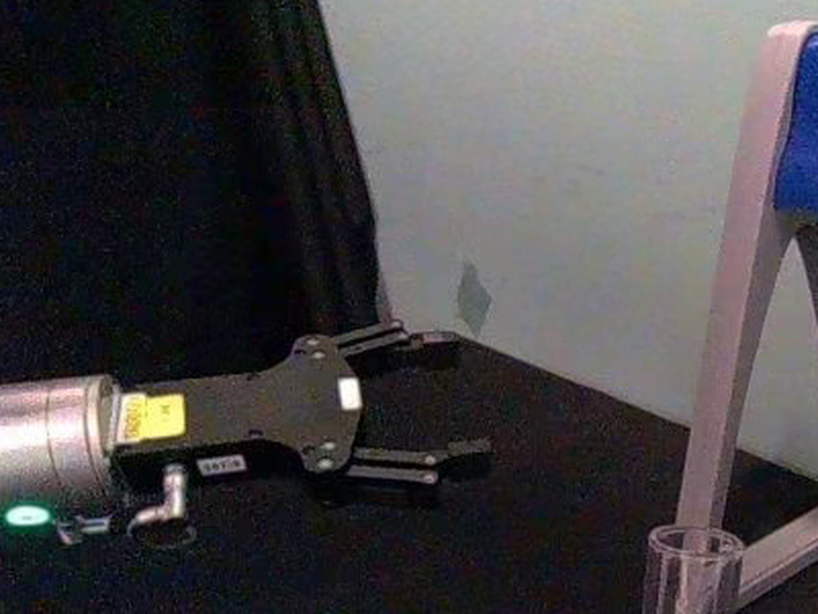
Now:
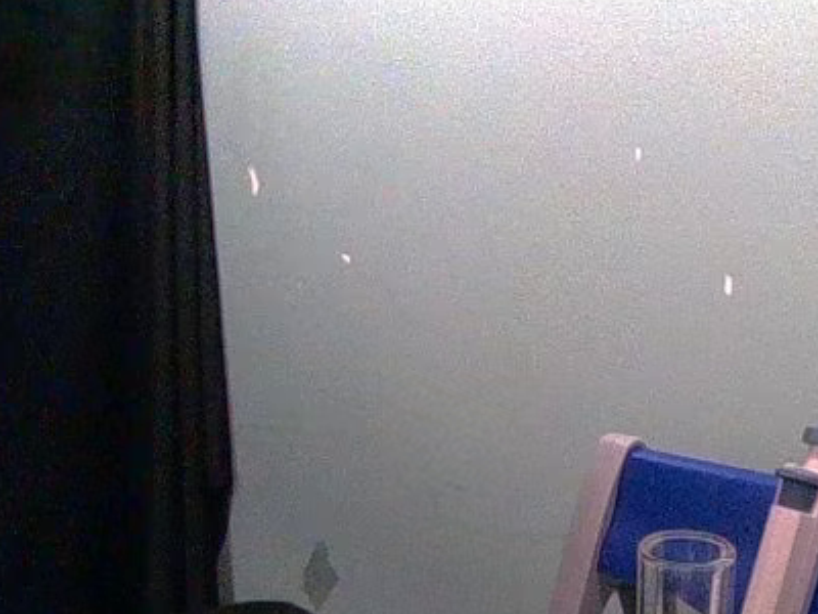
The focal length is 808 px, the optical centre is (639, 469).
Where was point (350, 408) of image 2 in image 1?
[472, 101]
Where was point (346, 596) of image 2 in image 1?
[501, 316]
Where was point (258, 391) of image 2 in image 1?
[377, 105]
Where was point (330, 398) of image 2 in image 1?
[449, 94]
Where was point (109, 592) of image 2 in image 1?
[283, 337]
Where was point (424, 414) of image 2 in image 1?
[551, 89]
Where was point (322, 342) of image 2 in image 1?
[429, 27]
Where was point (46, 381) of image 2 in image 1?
[170, 122]
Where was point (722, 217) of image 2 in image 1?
out of view
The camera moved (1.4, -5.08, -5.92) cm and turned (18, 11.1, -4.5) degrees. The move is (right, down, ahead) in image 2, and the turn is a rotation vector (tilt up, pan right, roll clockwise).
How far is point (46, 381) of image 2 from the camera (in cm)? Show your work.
Match in image 1: (170, 122)
Lens distortion: too large to triangulate
Depth by eye ~ 84.6 cm
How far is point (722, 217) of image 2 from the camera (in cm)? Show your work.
Match in image 1: out of view, so can't triangulate
Depth by eye ~ 49.5 cm
